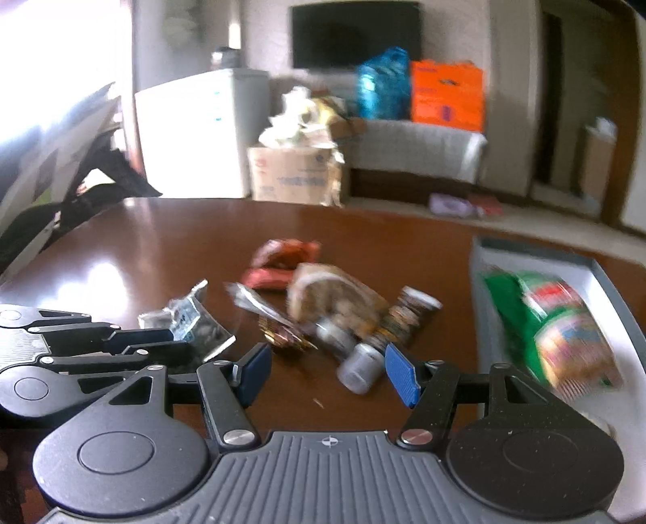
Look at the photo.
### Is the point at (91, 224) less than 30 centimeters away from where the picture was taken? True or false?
False

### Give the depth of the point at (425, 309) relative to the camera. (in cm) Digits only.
26.5

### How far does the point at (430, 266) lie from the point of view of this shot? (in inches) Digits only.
13.3

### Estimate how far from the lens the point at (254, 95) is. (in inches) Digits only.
66.9

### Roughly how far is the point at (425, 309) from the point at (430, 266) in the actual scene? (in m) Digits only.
0.089

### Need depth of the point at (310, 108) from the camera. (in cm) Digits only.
136.7

